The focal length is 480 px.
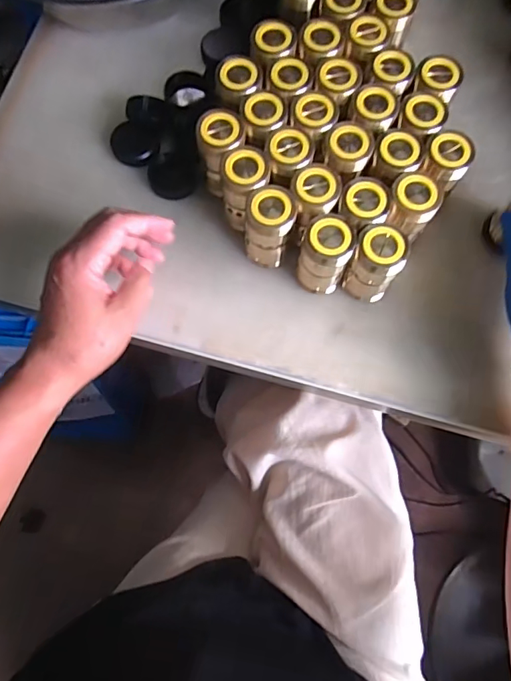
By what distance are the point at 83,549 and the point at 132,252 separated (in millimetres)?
889

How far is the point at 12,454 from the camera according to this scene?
1.100 feet

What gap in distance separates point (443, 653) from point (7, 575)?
0.939 metres

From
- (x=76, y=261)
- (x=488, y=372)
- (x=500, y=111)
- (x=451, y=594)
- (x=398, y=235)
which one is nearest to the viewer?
(x=76, y=261)

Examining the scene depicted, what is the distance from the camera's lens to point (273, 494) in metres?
0.484

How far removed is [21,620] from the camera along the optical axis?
39.66 inches

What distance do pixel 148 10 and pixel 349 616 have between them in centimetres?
59.4

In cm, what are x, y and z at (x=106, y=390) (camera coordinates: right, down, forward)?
(-33.4, 11.2, 108.1)

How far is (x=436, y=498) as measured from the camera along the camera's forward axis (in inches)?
43.15

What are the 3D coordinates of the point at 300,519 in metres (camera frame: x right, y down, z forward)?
(0.042, 0.168, 0.452)

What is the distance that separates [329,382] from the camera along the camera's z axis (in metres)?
0.414

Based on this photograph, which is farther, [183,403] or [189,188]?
[183,403]

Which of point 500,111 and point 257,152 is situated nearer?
point 257,152

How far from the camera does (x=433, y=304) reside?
0.439m

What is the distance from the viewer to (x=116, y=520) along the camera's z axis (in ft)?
3.544

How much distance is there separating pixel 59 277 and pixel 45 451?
88.5 centimetres

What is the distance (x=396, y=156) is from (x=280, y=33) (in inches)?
5.99

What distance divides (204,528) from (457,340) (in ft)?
1.086

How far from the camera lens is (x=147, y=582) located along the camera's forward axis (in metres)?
0.490

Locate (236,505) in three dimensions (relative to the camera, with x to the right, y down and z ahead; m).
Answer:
(-0.022, 0.187, 0.546)

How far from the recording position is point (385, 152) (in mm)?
395

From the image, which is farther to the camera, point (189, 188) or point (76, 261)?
point (189, 188)

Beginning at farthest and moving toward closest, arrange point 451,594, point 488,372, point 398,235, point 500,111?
point 451,594
point 500,111
point 488,372
point 398,235
